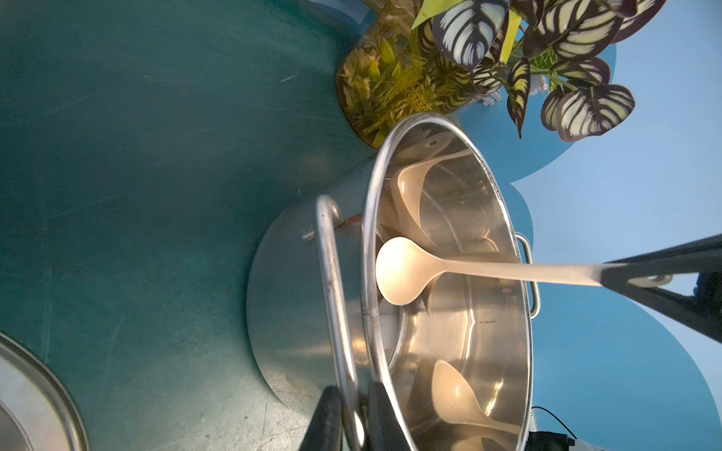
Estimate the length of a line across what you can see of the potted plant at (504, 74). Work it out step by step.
Actual size ≈ 29.3 cm
Opposite edges: (337, 74), (610, 74)
Size in pixels = 610 − 337 = 273 px
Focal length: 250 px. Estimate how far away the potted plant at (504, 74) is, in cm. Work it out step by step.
Distance = focal length × actual size / size in pixels = 250 × 29.3 / 273 = 26.8 cm
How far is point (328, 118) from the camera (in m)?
0.340
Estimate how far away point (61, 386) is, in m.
0.151
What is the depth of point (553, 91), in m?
0.253
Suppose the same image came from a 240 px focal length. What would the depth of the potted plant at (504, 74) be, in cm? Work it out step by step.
Distance = focal length × actual size / size in pixels = 240 × 29.3 / 273 = 25.8 cm
